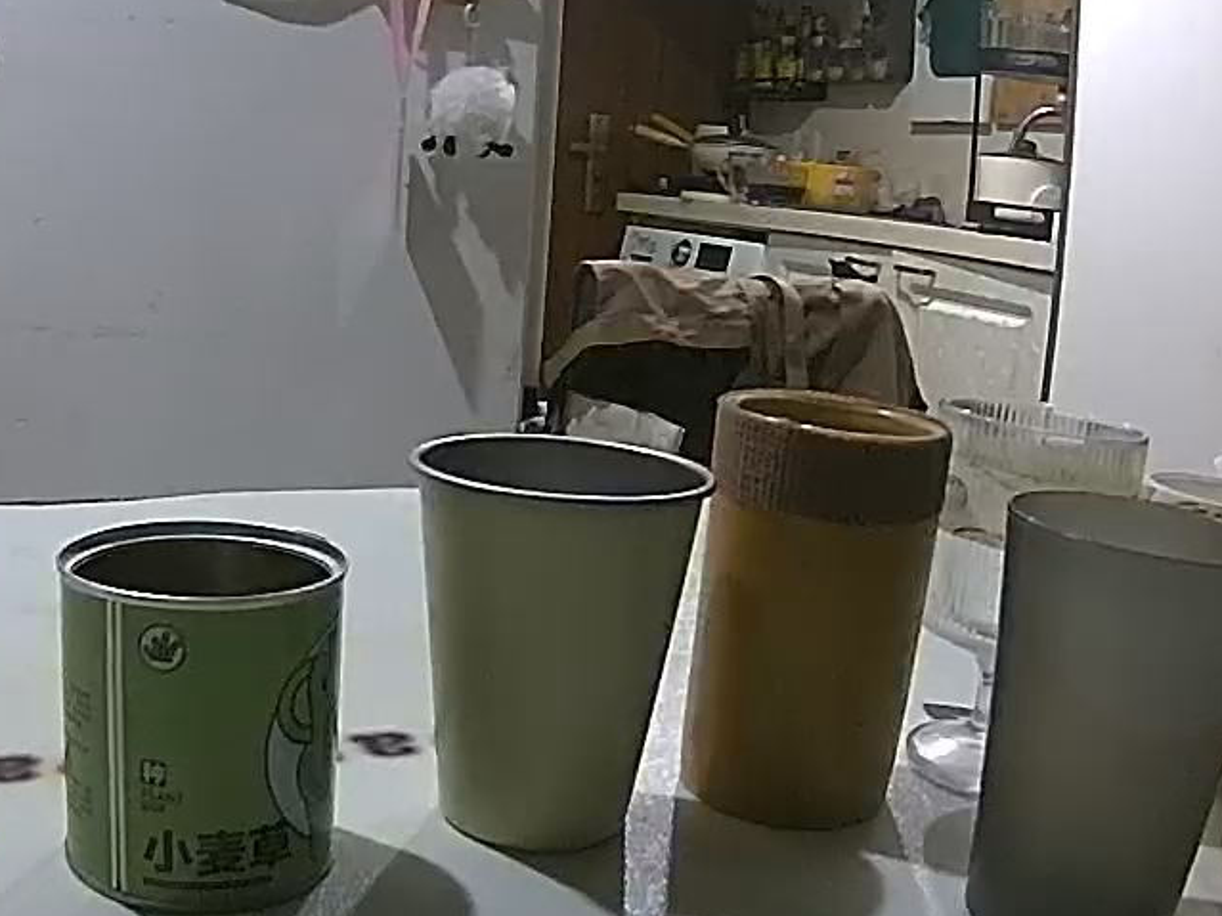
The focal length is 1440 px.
Operator: Looking at the green tin, how wide is it (inches)? Just the number.
Robot: 2.8
Operator: Width of the beige metal cup at (557, 542) please. In inches, please. Just the number.
Robot: 2.6
Operator: In terms of depth, which comes first from the camera: the grey metal cup at (1131, 610) or the brown cylinder?
Robot: grey metal cup
Operator: What's the depth of the beige metal cup at (557, 542) in this frame (inches)? Just the number.
Robot: 14.5
Operator: I need the length of the green tin. In inches, please. Just the number.
Robot: 4.2
